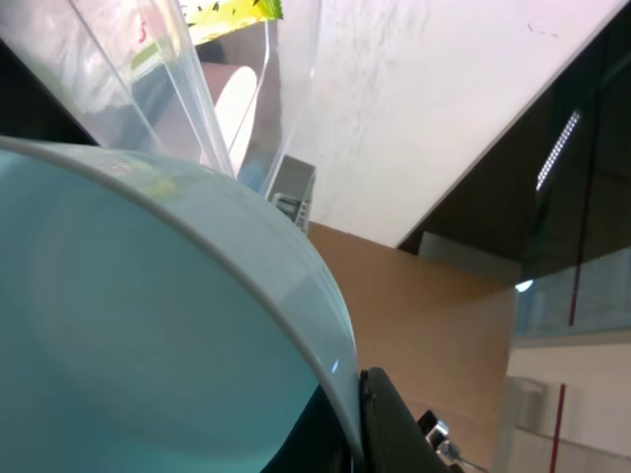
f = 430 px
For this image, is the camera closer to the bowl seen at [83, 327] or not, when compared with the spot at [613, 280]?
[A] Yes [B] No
A
